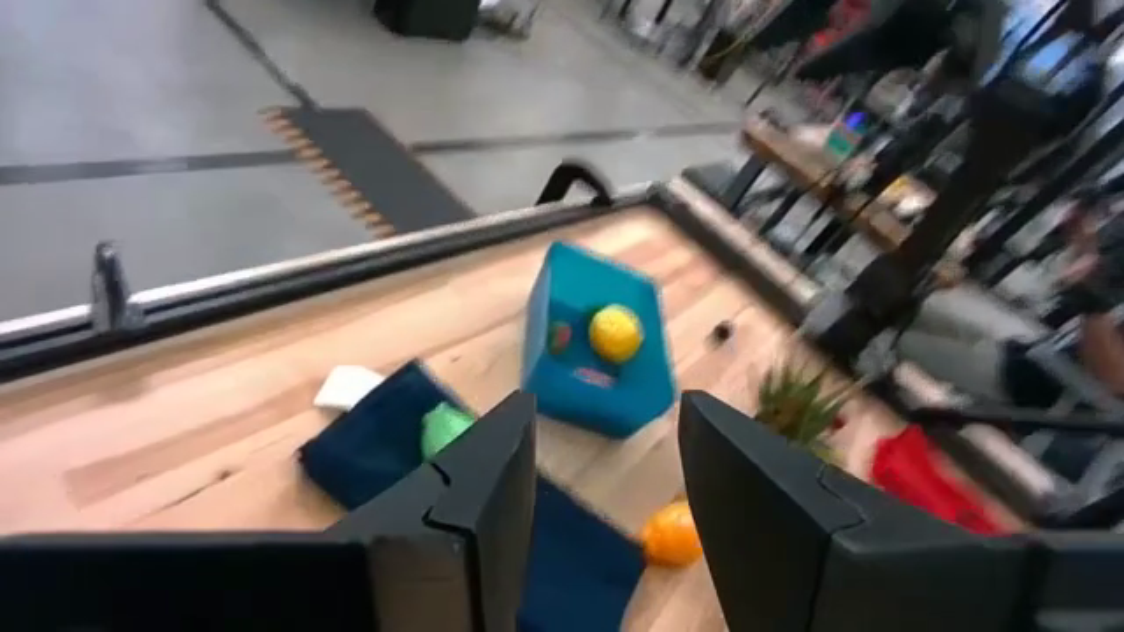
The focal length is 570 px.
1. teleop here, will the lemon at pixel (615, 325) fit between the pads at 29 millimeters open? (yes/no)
no
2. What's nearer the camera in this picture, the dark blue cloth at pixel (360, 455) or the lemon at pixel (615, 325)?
the dark blue cloth
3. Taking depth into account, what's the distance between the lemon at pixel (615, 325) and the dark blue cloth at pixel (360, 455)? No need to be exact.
278 millimeters
